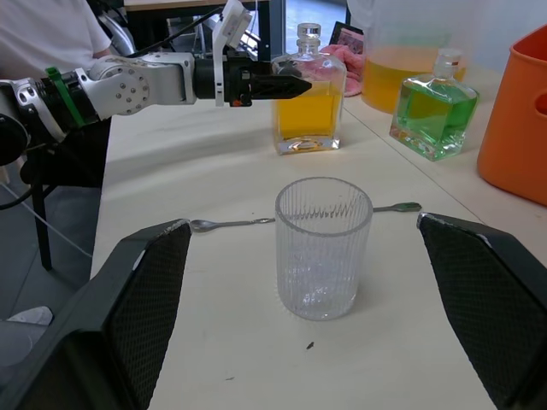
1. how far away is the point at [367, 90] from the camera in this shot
~22.7 inches
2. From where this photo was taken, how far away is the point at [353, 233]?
~8.4 inches
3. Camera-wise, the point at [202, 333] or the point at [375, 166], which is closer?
The point at [202, 333]
